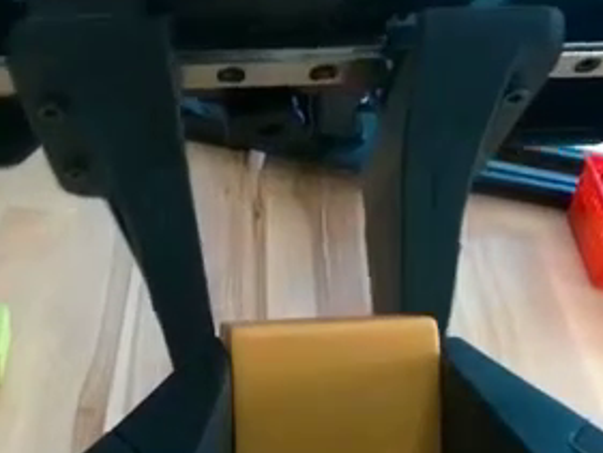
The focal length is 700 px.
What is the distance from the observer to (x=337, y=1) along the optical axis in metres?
0.145

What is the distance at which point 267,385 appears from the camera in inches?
3.69

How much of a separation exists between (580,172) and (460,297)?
8.29 inches

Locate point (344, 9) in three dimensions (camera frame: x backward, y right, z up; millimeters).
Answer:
(-147, 9, 45)

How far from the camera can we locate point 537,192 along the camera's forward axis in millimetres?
615

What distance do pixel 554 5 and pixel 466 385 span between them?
0.096 m

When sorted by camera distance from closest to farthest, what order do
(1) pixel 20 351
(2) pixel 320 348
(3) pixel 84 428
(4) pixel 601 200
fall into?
(2) pixel 320 348
(3) pixel 84 428
(1) pixel 20 351
(4) pixel 601 200

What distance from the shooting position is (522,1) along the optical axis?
0.498 feet

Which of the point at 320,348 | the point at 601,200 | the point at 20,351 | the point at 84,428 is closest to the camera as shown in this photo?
the point at 320,348

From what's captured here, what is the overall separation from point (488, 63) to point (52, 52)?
0.083m

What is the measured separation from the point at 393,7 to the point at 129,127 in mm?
61

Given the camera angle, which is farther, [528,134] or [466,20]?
[528,134]

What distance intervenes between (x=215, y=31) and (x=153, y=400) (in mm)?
90

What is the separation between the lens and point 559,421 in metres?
0.077

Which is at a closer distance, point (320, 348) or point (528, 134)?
point (320, 348)

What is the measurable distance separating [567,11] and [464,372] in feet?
0.306

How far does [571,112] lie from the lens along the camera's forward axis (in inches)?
6.57

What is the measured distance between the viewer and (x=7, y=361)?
1.192 ft

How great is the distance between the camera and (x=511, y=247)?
0.558m

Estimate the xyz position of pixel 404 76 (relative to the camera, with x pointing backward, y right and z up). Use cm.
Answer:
(-14.2, 2.0, 3.0)

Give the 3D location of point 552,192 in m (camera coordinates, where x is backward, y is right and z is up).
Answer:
(-0.616, 0.217, 0.029)

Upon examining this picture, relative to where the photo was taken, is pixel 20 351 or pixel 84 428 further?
pixel 20 351

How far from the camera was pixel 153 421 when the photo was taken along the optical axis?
0.075 meters
